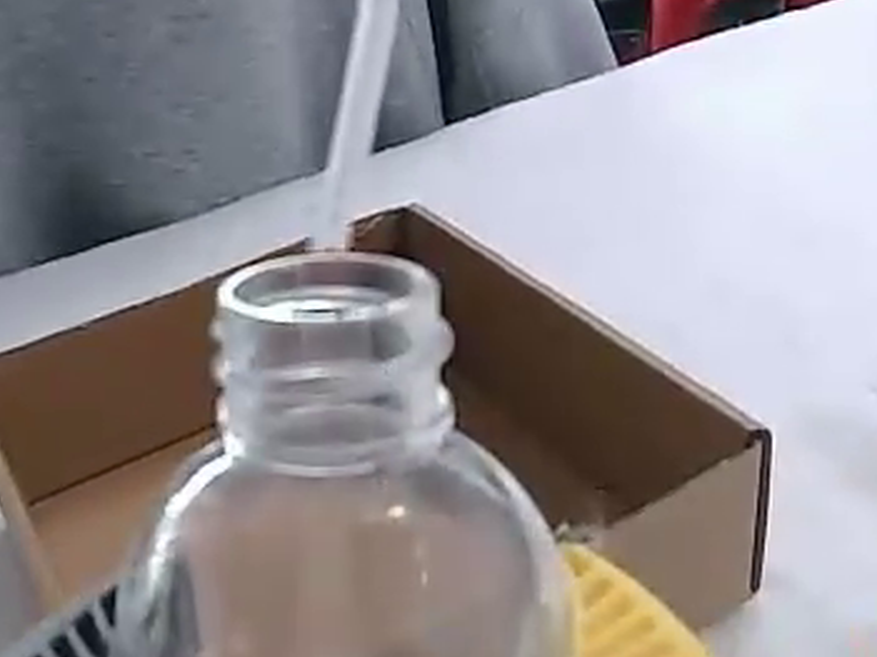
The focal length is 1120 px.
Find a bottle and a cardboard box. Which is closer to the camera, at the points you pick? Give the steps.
Bottle: pixel (346, 635), depth ≈ 9.6 cm
Cardboard box: pixel (618, 443), depth ≈ 29.2 cm
Depths: 9.6 < 29.2
Answer: bottle
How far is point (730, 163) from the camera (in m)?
0.454
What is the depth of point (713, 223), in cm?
41.8
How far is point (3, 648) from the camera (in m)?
0.302
